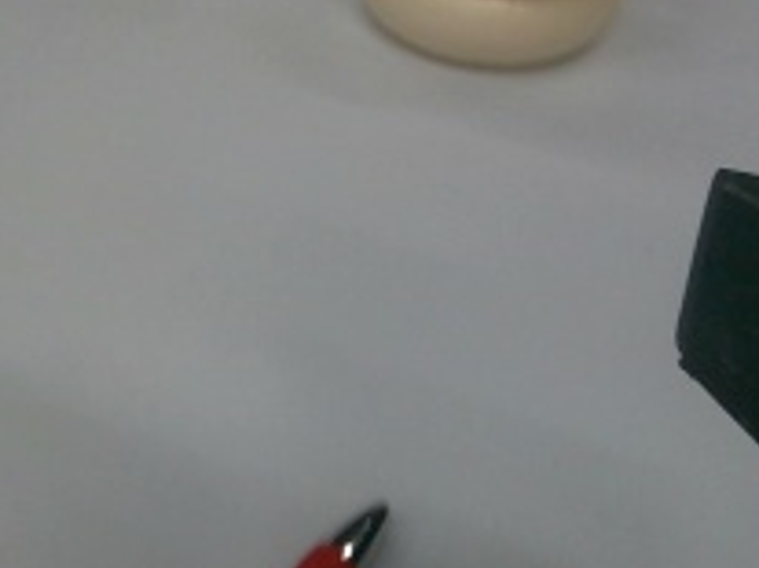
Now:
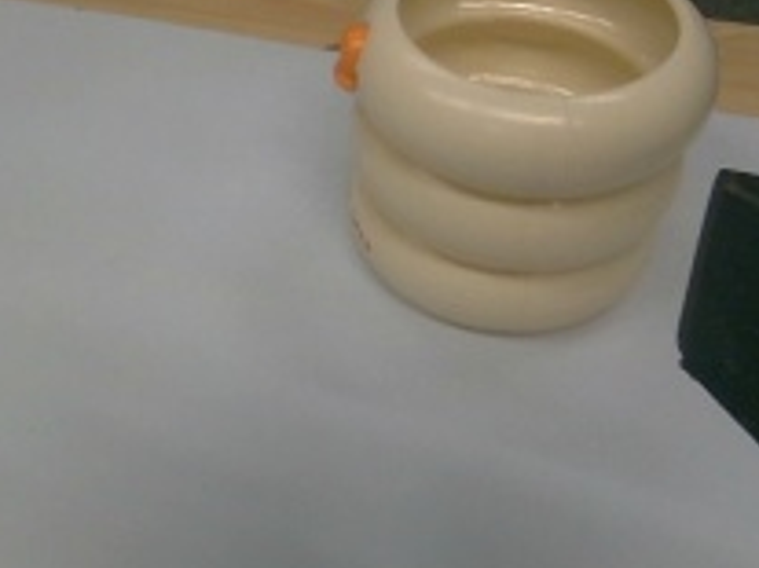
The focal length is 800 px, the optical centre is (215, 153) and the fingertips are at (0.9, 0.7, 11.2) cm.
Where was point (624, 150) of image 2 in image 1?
out of view
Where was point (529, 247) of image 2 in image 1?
out of view
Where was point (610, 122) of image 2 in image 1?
out of view
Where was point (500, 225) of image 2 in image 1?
out of view
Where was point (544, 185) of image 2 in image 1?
out of view
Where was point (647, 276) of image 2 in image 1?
[620, 21]
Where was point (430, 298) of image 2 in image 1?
[433, 35]
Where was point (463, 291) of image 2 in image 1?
[463, 19]
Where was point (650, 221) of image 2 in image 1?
out of view
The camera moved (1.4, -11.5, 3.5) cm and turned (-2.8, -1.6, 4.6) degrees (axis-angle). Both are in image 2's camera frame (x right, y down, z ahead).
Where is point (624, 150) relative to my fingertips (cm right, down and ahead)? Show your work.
Same point in image 1: out of view, so can't triangulate
Depth: about 20.7 cm
Right of the camera = (x - centre x) * depth / focal length = (624 - 215) * 20.7 / 800 = 10.6 cm
Down from the camera = (y - centre y) * depth / focal length = (150 - 153) * 20.7 / 800 = -0.1 cm
Offset = (right, down, depth) - fingertips = (10.6, -0.1, 20.7) - (0.9, 0.7, 11.2) = (9.7, -0.8, 9.5) cm
Between the fingers? no
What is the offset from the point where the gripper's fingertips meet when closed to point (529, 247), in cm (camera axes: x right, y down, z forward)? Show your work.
Same point in image 1: out of view, so can't triangulate
Depth: about 22.9 cm
Right of the camera = (x - centre x) * depth / focal length = (529 - 215) * 22.9 / 800 = 9.0 cm
Down from the camera = (y - centre y) * depth / focal length = (247 - 153) * 22.9 / 800 = 2.7 cm
Offset = (right, down, depth) - fingertips = (9.0, 2.7, 22.9) - (0.9, 0.7, 11.2) = (8.1, 2.0, 11.7) cm
Between the fingers? no
